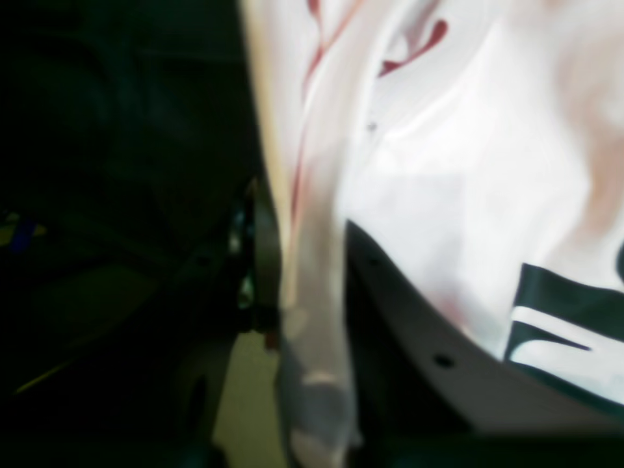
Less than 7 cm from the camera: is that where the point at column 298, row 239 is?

No

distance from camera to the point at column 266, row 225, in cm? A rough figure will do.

9 cm

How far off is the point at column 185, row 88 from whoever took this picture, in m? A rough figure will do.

0.22 m

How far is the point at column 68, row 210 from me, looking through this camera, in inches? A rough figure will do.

12 in

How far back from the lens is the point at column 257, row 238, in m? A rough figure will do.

0.09 m

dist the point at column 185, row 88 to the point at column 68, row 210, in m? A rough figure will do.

0.19 m

